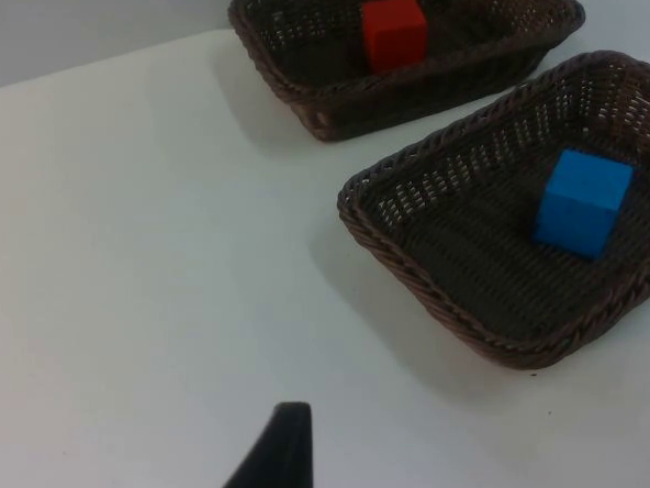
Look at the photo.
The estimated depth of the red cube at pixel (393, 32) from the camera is 60.6 cm.
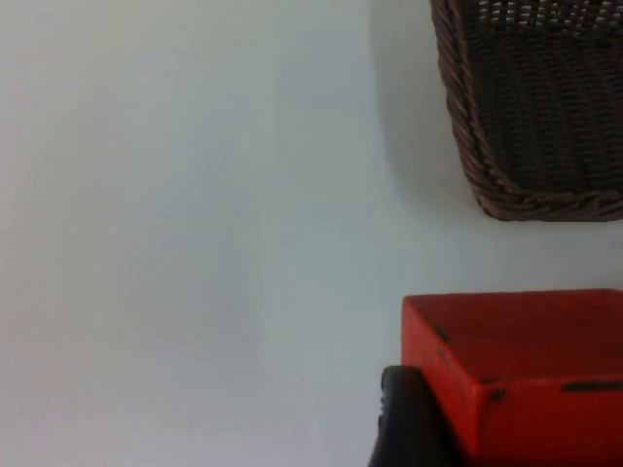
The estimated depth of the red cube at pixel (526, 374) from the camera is 9.0 cm.
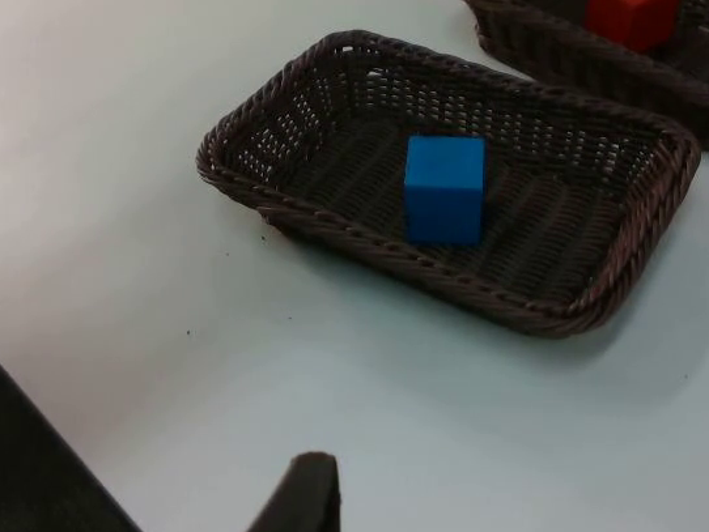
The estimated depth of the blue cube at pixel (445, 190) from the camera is 49.0 cm.
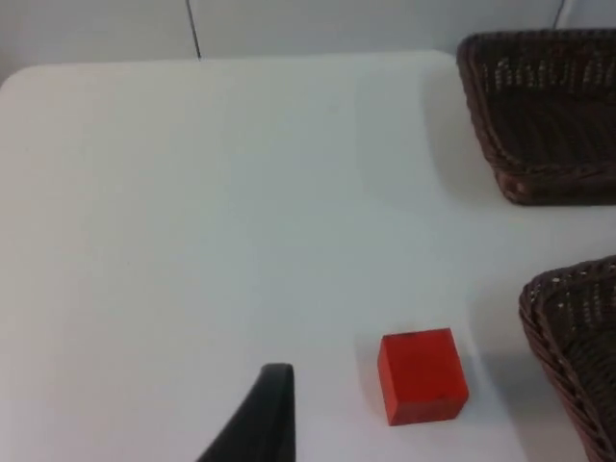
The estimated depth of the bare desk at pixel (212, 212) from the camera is 53.6 cm.
